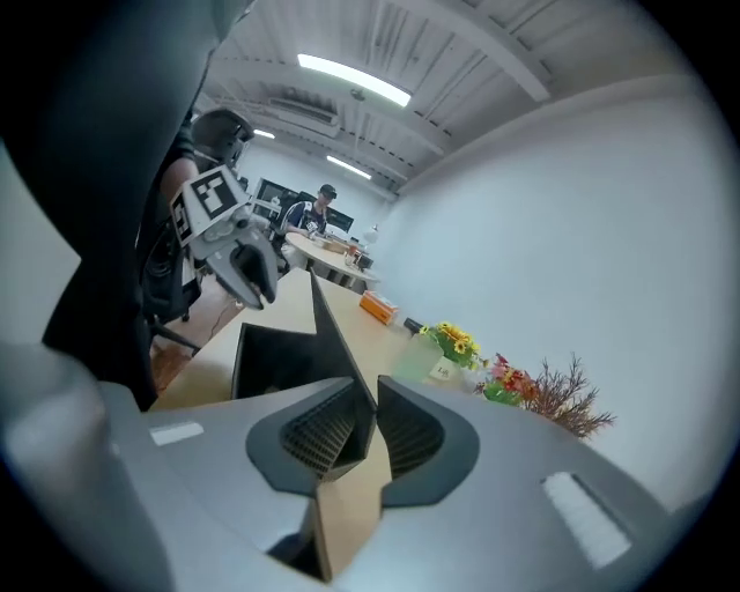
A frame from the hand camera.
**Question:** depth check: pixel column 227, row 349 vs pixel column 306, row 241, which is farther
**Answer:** pixel column 306, row 241

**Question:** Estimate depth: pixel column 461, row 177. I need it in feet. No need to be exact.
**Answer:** 5 ft

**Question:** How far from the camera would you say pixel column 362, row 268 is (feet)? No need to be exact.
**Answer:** 5 ft

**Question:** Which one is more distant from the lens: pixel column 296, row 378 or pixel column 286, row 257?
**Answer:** pixel column 286, row 257

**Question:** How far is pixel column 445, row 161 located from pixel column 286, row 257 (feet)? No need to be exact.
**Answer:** 8 ft

